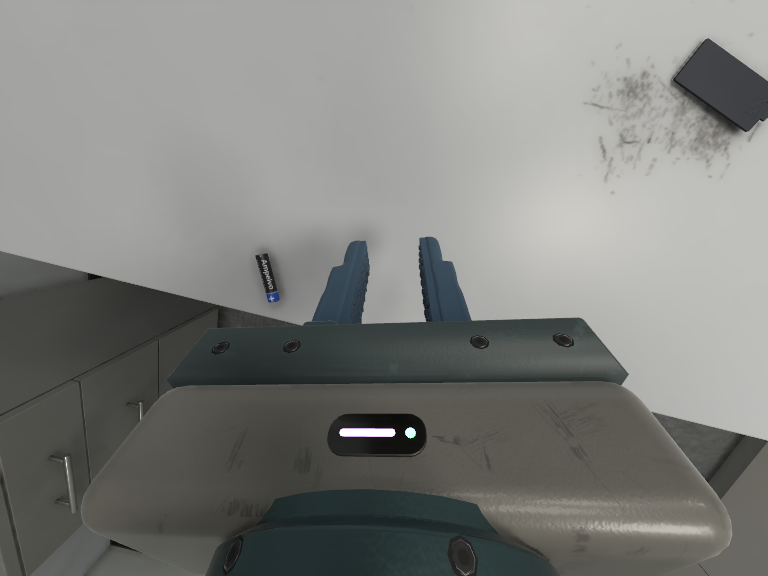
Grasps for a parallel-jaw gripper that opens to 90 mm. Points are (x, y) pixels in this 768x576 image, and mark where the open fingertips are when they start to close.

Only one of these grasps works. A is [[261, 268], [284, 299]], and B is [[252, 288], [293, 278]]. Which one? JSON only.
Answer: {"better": "B", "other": "finger_hits_object"}

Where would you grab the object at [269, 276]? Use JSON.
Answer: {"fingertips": [[254, 278], [287, 274]]}

